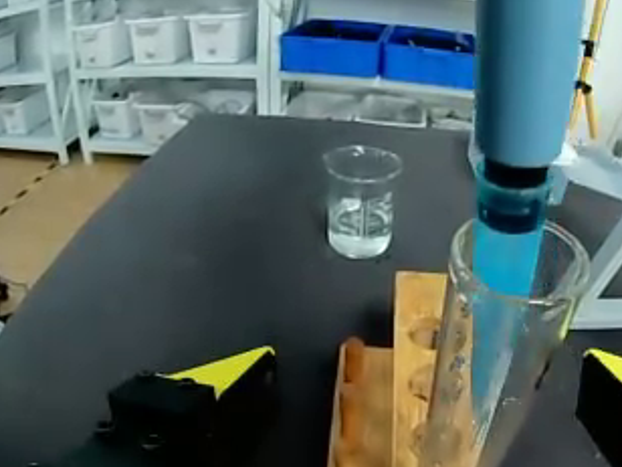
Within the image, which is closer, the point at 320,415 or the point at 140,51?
the point at 320,415

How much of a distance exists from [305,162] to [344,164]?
0.168m

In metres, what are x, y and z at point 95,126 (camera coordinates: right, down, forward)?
(-1.377, -0.608, 2.355)

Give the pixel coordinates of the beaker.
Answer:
(362, 201)

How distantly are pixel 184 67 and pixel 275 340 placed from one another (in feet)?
6.000

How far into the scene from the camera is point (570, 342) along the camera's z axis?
28.0cm

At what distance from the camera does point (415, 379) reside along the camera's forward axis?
0.580 ft

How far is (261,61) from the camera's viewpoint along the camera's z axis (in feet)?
5.702

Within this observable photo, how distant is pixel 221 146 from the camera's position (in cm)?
58.2

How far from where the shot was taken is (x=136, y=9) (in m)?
2.091

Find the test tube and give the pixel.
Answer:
(473, 399)

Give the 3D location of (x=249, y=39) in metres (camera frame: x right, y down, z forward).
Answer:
(-0.328, -0.874, 1.829)

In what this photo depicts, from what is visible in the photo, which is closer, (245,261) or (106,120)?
(245,261)

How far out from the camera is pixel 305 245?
39.9cm

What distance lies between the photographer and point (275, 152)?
56.4cm

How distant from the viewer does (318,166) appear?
529mm

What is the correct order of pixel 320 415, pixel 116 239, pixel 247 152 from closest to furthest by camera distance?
pixel 320 415 < pixel 116 239 < pixel 247 152

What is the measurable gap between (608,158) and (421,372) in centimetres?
49.6

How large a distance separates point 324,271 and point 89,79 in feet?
7.909
